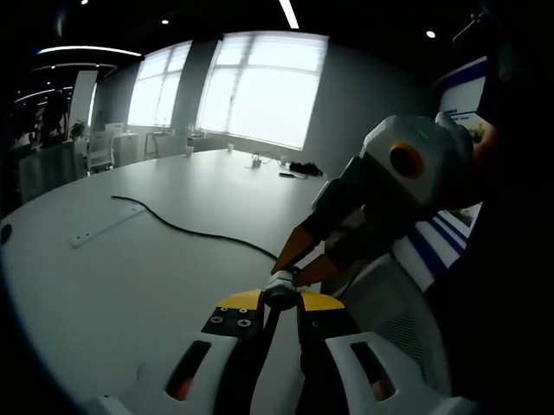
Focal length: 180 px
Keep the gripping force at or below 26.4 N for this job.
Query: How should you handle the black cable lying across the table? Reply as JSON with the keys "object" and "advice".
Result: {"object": "black cable", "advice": "Move it slowly, leave some slack, and avoid sharp bends or hard pulls."}
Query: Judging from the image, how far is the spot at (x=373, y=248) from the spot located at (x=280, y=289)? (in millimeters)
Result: about 90 mm
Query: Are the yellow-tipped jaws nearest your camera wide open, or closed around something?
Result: Closed around something
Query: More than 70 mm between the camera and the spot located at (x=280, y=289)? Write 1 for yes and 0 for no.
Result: 1
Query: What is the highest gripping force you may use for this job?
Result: 26.4 N
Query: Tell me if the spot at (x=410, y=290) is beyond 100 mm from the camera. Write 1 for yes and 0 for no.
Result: 1
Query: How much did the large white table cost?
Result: I can't tell the table's price from a photo.
